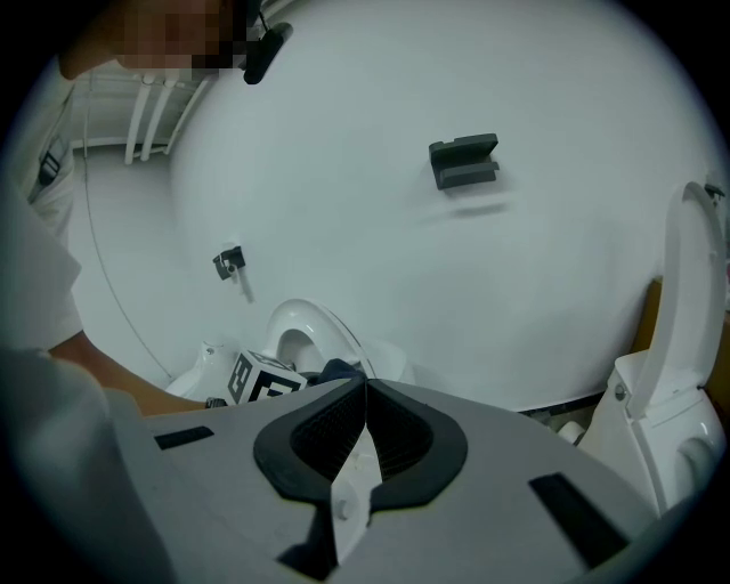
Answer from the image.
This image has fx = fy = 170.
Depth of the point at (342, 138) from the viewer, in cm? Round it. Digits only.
45
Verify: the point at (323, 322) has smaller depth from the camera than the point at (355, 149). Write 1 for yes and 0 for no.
1
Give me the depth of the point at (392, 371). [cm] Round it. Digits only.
38
